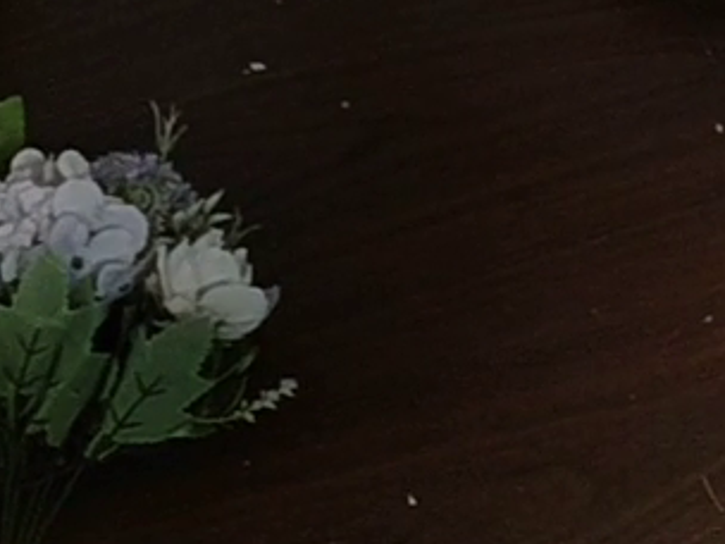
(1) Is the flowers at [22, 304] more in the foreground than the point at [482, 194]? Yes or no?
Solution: yes
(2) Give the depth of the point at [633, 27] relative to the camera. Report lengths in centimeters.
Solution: ~42.3 cm
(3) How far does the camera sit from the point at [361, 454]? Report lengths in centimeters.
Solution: ~33.5 cm
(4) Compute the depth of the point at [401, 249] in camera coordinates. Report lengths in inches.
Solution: ~14.7 in
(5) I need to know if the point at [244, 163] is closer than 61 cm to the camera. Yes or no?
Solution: yes
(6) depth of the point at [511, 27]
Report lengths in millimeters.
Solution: ~425 mm
